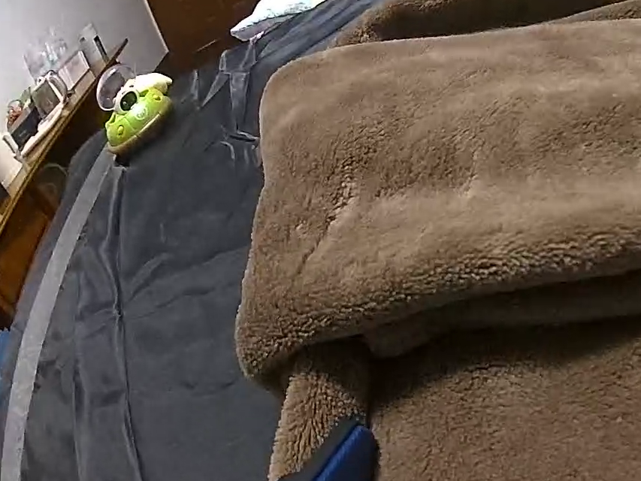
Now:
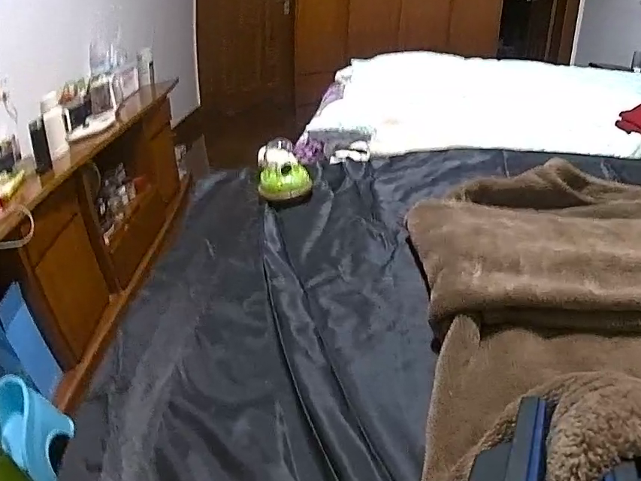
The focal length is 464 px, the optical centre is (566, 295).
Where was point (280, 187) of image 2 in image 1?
[123, 130]
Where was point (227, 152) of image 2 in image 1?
hidden
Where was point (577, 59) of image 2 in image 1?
out of view
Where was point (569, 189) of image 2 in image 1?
out of view
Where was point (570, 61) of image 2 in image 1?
out of view
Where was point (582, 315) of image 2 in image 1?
out of view
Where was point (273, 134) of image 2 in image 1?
hidden
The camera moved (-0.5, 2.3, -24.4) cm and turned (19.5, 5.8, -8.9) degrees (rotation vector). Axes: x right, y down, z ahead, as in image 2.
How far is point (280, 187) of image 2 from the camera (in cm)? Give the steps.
In image 1: (123, 130)
Lens distortion: too large to triangulate
Depth ≈ 46.0 cm
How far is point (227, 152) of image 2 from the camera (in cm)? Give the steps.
In image 1: hidden, so can't triangulate
Depth ≈ 235.6 cm
